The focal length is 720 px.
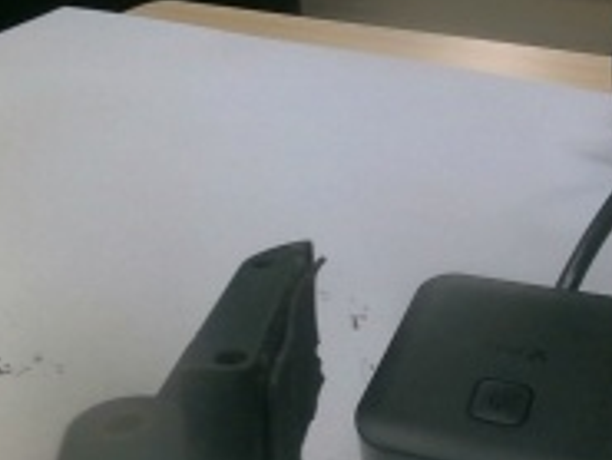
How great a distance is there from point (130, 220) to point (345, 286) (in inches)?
4.72

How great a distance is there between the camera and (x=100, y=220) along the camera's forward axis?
0.350 meters

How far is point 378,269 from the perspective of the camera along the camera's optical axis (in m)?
0.283

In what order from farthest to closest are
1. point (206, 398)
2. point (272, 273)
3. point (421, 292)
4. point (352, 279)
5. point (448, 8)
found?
1. point (448, 8)
2. point (352, 279)
3. point (421, 292)
4. point (272, 273)
5. point (206, 398)

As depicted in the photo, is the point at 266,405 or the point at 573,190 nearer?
the point at 266,405

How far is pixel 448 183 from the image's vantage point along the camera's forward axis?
32.7cm

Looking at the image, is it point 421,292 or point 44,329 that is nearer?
point 421,292

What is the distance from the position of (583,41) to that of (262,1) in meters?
0.649

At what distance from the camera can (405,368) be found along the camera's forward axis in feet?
0.521

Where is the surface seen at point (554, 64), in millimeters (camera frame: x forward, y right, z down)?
(466, 166, -111)

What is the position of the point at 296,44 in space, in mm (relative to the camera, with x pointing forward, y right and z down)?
(503, -5, -127)

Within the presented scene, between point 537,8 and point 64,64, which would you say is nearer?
point 64,64

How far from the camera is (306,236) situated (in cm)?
31.1

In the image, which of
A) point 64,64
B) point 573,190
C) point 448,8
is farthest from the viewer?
point 448,8

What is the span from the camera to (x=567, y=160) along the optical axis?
1.073 feet

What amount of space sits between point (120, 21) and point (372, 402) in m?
0.519

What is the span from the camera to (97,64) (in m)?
0.528

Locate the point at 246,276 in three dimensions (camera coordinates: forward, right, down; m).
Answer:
(0.098, -0.008, 0.006)

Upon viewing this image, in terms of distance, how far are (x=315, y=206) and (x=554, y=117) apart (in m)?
0.137

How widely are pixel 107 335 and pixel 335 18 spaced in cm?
158.4

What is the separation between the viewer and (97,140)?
1.384ft

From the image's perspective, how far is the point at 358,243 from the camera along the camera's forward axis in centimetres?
30.0

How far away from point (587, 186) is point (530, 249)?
0.054 m
